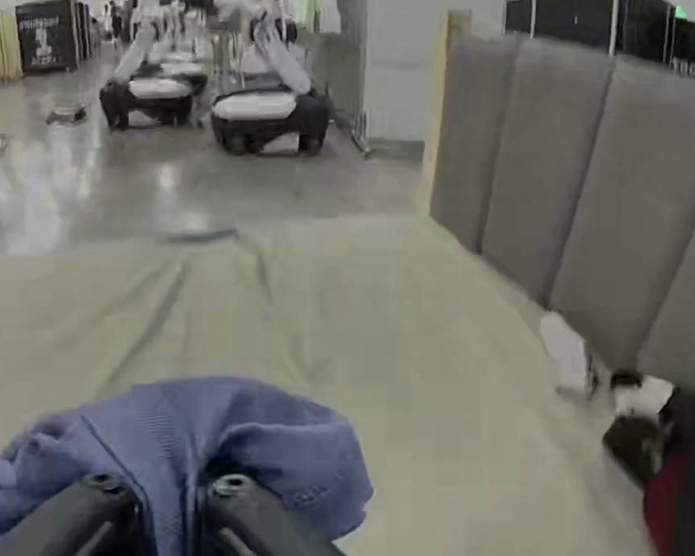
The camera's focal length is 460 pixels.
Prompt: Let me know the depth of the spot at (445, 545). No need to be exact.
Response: 33 cm

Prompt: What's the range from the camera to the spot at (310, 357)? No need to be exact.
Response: 50 cm

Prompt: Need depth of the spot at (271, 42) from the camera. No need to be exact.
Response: 238 cm

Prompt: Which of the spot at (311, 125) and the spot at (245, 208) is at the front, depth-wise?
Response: The spot at (245, 208)

